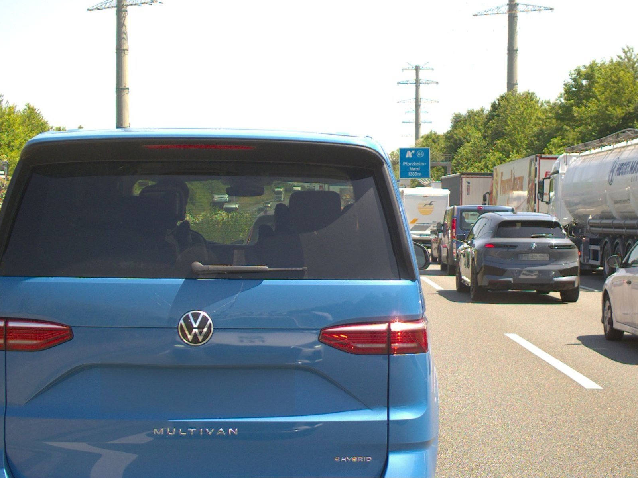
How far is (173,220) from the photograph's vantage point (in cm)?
533

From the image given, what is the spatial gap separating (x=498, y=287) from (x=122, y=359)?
67.8 ft

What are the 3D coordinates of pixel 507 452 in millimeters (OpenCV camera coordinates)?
(1242, 1402, 9012)

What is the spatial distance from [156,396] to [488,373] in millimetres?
8852

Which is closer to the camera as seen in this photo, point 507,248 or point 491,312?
point 491,312

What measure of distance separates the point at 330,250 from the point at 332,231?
0.38 ft

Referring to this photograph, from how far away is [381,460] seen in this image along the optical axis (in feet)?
16.6

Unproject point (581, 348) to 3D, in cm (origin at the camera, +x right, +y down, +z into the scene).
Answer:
(314, 131, 1634)

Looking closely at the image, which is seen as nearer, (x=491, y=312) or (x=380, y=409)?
(x=380, y=409)

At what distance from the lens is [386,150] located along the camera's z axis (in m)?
5.52

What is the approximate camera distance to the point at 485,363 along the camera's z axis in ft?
47.1

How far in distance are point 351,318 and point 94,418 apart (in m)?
1.02

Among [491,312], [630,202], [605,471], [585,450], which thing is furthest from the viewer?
[630,202]

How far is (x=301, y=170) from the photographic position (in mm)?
5102

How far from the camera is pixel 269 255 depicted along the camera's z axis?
16.6 ft

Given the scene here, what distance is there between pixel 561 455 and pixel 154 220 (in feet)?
14.2

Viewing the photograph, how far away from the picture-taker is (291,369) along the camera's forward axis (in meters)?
4.98

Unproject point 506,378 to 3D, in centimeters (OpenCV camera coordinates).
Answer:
(181, 133, 1313)

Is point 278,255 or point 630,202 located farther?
point 630,202

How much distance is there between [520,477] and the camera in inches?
314

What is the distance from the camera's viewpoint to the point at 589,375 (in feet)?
44.2

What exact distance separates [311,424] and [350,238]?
70cm

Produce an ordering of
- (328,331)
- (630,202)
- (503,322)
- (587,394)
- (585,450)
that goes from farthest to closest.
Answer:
(630,202)
(503,322)
(587,394)
(585,450)
(328,331)
